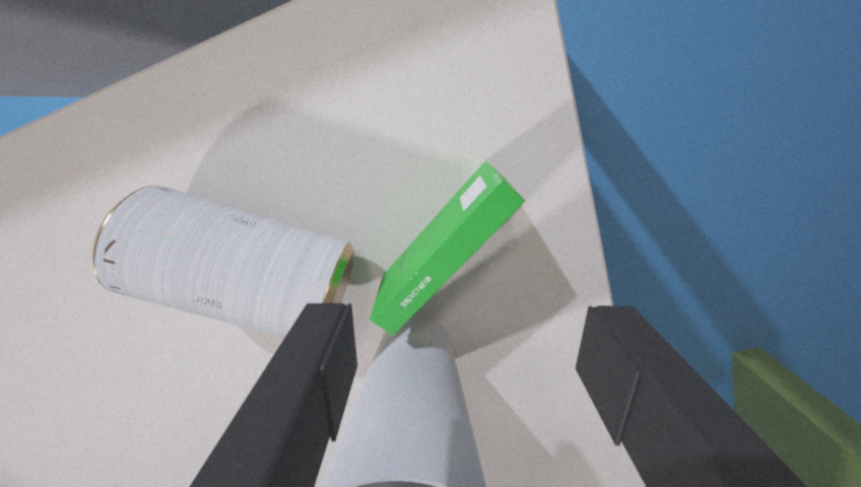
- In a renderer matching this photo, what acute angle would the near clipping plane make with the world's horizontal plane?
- 23 degrees.
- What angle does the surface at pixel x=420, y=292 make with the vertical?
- 90 degrees.
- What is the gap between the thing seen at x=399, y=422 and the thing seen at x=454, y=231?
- 0.02 meters.
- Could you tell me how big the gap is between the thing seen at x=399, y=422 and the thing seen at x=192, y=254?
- 0.03 meters.
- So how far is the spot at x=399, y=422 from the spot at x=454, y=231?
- 0.09 meters.
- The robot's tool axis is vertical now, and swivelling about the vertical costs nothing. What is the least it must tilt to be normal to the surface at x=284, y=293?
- 21 degrees.
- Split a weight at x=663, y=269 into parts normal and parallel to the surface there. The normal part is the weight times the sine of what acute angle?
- 90 degrees.
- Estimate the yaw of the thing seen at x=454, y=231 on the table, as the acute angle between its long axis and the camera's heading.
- 39 degrees.
